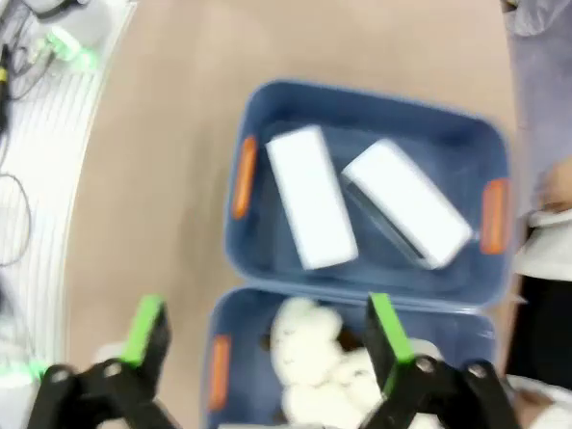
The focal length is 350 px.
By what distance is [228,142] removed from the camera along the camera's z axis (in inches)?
16.45

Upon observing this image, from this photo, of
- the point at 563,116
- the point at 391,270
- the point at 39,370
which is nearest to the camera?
the point at 391,270

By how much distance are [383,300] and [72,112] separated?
0.70m

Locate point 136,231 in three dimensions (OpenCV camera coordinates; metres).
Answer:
(-0.187, 0.021, 0.409)

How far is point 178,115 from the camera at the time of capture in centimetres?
42.4

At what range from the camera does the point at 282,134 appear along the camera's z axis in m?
0.41

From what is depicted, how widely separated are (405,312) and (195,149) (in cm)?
31.9

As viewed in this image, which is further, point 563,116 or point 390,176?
point 563,116

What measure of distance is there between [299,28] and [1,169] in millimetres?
689

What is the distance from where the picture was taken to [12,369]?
1.637ft

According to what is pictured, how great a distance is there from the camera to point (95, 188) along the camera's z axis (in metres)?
0.42

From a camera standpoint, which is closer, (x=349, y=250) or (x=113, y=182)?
(x=349, y=250)

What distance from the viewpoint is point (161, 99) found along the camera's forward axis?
1.403 ft

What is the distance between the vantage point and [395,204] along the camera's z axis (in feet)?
1.04

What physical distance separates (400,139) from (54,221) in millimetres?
615

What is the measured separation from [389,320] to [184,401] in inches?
14.33

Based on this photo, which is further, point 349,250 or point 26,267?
point 26,267

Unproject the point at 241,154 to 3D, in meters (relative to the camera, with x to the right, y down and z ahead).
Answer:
(-0.043, -0.057, 0.329)

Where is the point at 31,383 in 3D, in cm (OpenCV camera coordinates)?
(-51.4, 33.8, 50.9)

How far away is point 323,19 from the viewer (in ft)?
1.43

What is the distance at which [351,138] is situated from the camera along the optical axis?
15.97 inches

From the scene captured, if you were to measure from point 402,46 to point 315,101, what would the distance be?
18.7 cm

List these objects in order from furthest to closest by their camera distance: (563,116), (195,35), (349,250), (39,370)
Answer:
(563,116)
(39,370)
(195,35)
(349,250)
